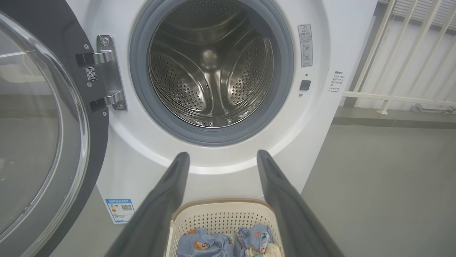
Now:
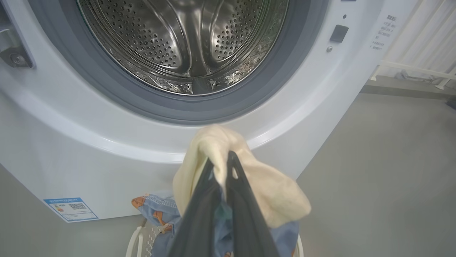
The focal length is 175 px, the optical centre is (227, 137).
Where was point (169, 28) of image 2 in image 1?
[198, 83]
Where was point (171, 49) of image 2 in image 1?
[199, 97]
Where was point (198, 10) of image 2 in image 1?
[218, 71]
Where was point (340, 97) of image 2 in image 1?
[318, 126]
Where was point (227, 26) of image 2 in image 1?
[239, 80]
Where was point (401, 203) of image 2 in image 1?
[414, 228]
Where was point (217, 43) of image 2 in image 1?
[232, 91]
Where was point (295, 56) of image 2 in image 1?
[277, 100]
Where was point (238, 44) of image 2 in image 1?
[248, 91]
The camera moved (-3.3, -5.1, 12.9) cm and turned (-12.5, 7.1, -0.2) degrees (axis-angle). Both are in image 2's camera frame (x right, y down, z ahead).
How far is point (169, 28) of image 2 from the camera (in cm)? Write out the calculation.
Match in image 1: (198, 83)
Lens distortion: small
Without the rotation = (198, 83) rotated by (12.5, -7.1, 0.2) degrees = (171, 35)
Parallax in y = 35 − 28 = 7 px, too small to triangulate
Depth by eye ≈ 46.8 cm
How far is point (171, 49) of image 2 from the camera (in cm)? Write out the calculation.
Match in image 1: (199, 97)
Lens distortion: small
Without the rotation = (199, 97) rotated by (12.5, -7.1, 0.2) degrees = (173, 52)
Parallax in y = 52 − 49 = 3 px, too small to triangulate
Depth by eye ≈ 50.1 cm
